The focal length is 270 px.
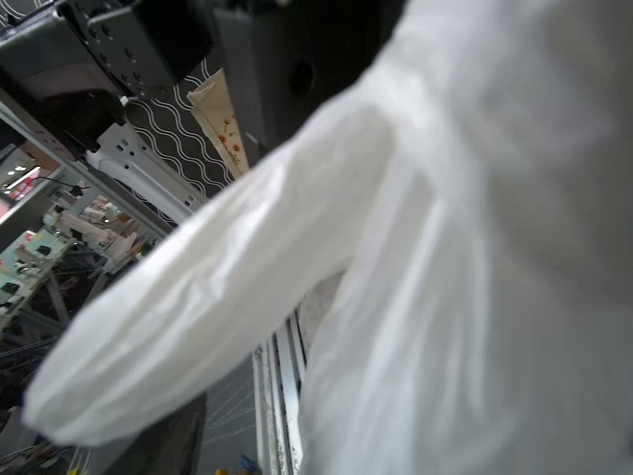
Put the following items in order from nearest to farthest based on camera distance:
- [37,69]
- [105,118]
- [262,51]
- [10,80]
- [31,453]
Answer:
[262,51]
[37,69]
[10,80]
[105,118]
[31,453]

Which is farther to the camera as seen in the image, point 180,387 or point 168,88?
point 168,88

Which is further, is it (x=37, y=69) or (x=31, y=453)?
(x=31, y=453)

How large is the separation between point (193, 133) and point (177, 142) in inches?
1.80

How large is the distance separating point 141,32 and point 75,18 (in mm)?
64

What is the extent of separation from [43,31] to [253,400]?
42.6 centimetres

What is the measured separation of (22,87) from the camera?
23.5 centimetres

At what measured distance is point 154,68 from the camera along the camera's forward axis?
0.443 feet

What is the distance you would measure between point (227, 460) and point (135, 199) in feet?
1.894

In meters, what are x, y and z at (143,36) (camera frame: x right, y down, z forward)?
(-0.088, -0.096, 0.123)

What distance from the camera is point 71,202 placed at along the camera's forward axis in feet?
2.337

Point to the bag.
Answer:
(454,246)

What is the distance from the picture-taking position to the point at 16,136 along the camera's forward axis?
588 mm

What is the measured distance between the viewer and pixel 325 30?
0.181 feet

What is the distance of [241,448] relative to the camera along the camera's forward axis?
1.125ft

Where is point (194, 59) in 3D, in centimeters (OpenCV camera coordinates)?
(-7.0, -9.5, 14.2)

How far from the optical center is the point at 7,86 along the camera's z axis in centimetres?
22.6

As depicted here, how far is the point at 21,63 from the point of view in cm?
20.6
